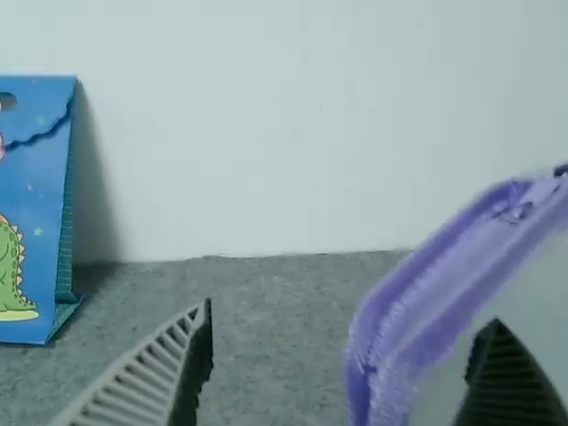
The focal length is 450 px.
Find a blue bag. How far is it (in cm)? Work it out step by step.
Position in the image: (0, 209)
Opposite edges: (6, 77), (6, 341)
Size in the image = 341 - 77 = 264 px
Physical size: about 24.7 cm
Distance from the camera = focal length * physical size / size in the image = 450 * 24.7 / 264 = 42.1 cm
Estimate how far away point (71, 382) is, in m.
0.370
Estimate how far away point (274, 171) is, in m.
0.479
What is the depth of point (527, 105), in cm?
44.2
